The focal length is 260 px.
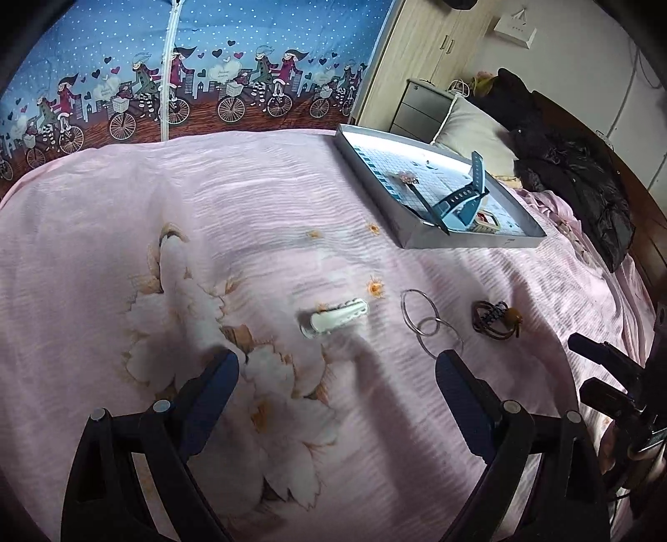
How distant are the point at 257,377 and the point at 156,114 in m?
0.84

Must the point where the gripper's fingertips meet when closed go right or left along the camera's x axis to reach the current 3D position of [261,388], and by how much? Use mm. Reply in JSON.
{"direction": "left", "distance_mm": 36}

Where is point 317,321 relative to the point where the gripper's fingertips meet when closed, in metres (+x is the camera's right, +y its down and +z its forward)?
(-0.010, -0.010, 0.023)

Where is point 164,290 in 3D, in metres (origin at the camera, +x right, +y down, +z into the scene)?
(-0.105, 0.006, 0.133)

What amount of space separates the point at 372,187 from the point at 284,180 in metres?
0.10

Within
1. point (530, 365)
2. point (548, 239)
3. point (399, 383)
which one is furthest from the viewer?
point (548, 239)

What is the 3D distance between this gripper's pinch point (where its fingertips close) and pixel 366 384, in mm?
37

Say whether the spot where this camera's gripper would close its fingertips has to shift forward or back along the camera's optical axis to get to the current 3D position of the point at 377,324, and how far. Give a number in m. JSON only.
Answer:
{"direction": "forward", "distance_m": 0.052}

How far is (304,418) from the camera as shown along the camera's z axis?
4.57 inches

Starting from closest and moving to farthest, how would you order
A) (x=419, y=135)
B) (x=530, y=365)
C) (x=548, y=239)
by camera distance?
1. (x=530, y=365)
2. (x=548, y=239)
3. (x=419, y=135)

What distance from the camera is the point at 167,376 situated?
0.348 ft

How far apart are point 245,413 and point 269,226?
144 mm

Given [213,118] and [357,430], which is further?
[213,118]

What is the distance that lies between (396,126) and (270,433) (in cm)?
136.9

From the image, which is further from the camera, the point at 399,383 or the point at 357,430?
the point at 399,383

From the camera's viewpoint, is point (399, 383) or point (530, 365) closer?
point (399, 383)

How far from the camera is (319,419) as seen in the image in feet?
0.40

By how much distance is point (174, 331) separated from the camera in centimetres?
12.3

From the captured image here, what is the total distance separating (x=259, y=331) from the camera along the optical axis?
0.14 m

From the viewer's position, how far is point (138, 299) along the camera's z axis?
127 millimetres

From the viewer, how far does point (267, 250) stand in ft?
0.59

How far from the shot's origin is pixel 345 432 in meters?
0.12

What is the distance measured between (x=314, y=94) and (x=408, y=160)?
2.073 feet

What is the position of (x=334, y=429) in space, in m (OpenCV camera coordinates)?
(0.000, 0.079, 0.121)

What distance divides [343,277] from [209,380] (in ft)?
0.41

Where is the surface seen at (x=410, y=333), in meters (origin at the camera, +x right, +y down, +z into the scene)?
(0.058, 0.040, 0.187)

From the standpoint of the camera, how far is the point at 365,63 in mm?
774
